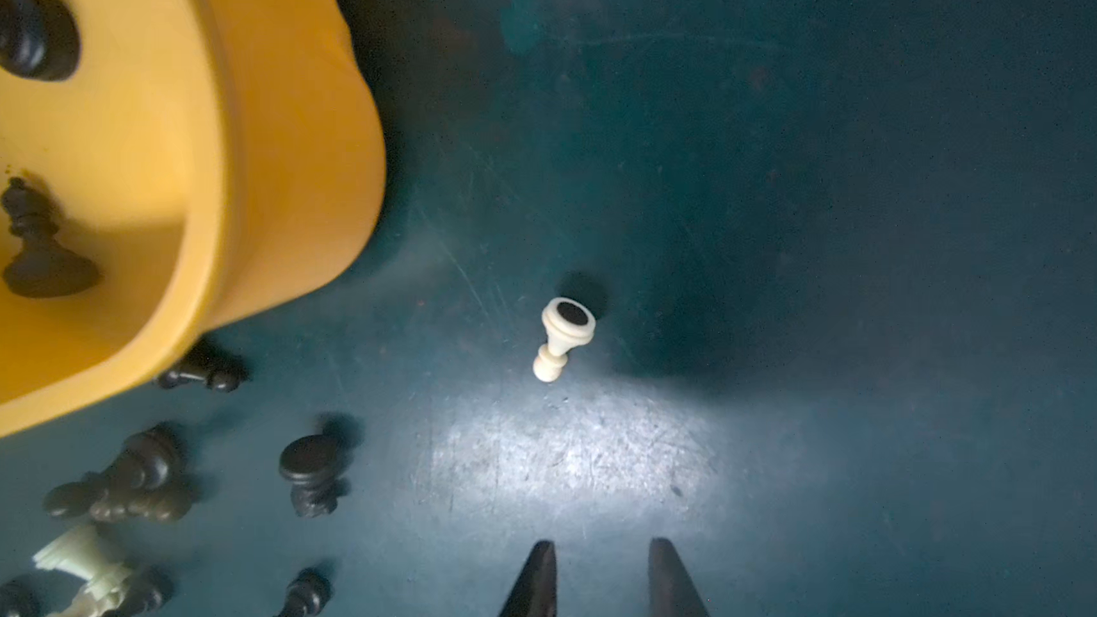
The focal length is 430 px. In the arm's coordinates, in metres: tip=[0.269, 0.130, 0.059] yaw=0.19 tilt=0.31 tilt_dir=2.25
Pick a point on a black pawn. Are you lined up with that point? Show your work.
Black pawn: pixel (310, 589)
Spot straight below the gripper: (613, 455)
Offset right in the image: about -0.117 m
Offset up in the image: about -0.059 m
Image right, in the arm's axes = (cos(yaw), sin(yaw)) = (cos(0.19), sin(0.19)) = (0.982, 0.189)
Image up, in the arm's axes = (-sin(yaw), cos(yaw)) = (-0.189, 0.982)
Move = offset right * image right + offset up * image up = -0.117 * (0.982, 0.189) + (-0.059) * (-0.189, 0.982) = (-0.104, -0.080) m
Goal = tip + move = (0.269, 0.130) + (-0.104, -0.080) = (0.165, 0.050) m
Length of the move = sqrt((-0.104)^2 + (-0.080)^2) = 0.131 m
Lined up (within 0.02 m)? 0.131 >= 0.02, so no
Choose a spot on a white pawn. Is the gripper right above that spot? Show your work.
White pawn: pixel (566, 319)
Spot straight below the gripper: (613, 455)
Offset right in the image: about -0.014 m
Offset up in the image: about 0.045 m
Image right, in the arm's axes = (cos(yaw), sin(yaw)) = (cos(0.19), sin(0.19)) = (0.982, 0.189)
Image up, in the arm's axes = (-sin(yaw), cos(yaw)) = (-0.189, 0.982)
Move = offset right * image right + offset up * image up = -0.014 * (0.982, 0.189) + 0.045 * (-0.189, 0.982) = (-0.022, 0.042) m
Goal = tip + move = (0.269, 0.130) + (-0.022, 0.042) = (0.247, 0.172) m
Length of the move = sqrt((-0.022)^2 + 0.042^2) = 0.047 m
Lined up (within 0.02 m)? 0.047 >= 0.02, so no
